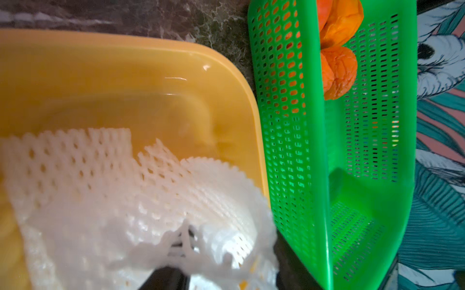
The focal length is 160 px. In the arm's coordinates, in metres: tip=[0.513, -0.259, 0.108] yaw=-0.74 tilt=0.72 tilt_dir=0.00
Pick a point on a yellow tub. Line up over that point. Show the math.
Yellow tub: at (165, 89)
Going straight down, the gripper lands at: (187, 197)
Error right in the picture ≈ -0.021 m
Error up in the picture ≈ 0.092 m
Picture right, in the arm's axes = (cos(yaw), sin(yaw)) = (cos(-0.74), sin(-0.74)) = (0.738, -0.674)
Picture up, in the arm's axes = (-sin(yaw), cos(yaw)) = (0.674, 0.738)
Move = error right * picture right + error up * picture up = -0.021 * (0.738, -0.674) + 0.092 * (0.674, 0.738) = (0.047, 0.082) m
Goal = tip + move = (0.513, -0.259) + (0.047, 0.082) = (0.560, -0.177) m
Distance to move = sqrt(0.047^2 + 0.082^2) = 0.095 m
Lined up already (within 0.02 m)? 0.095 >= 0.02, so no
